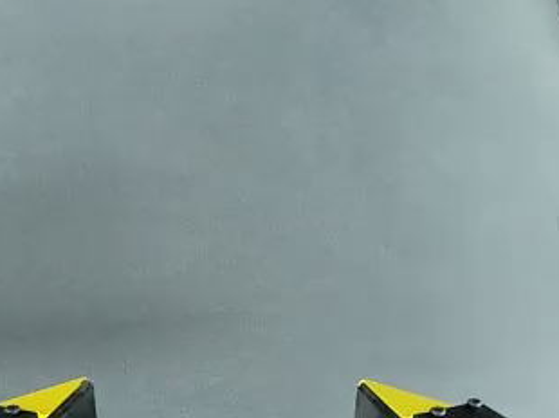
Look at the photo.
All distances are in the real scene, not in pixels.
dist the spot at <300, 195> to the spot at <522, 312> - 27.6 centimetres
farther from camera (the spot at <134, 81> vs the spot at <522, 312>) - The spot at <522, 312>
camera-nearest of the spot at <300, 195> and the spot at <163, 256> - The spot at <163, 256>
